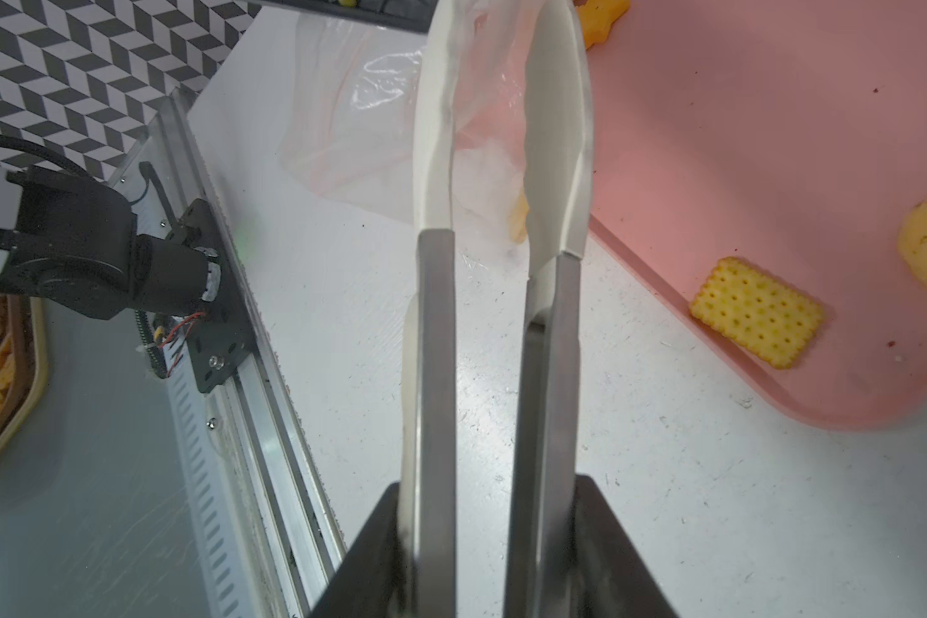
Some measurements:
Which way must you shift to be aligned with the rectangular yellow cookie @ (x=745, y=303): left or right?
right
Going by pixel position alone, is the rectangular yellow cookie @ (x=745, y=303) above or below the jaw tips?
In the image, the rectangular yellow cookie @ (x=745, y=303) is above the jaw tips.
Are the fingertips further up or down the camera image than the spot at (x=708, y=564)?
The fingertips are further up in the camera image.
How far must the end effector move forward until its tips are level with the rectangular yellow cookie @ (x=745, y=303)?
Around 10.5 cm to go.
